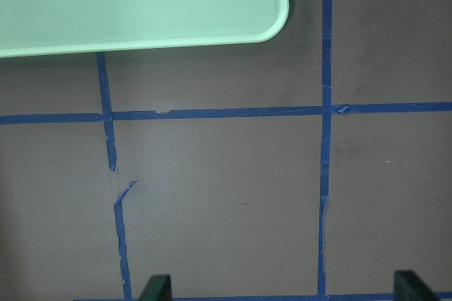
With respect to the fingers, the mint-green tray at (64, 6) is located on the left.
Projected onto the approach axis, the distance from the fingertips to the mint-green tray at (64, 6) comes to 24 cm.
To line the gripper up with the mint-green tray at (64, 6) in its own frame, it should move 21 cm left and 18 cm up.
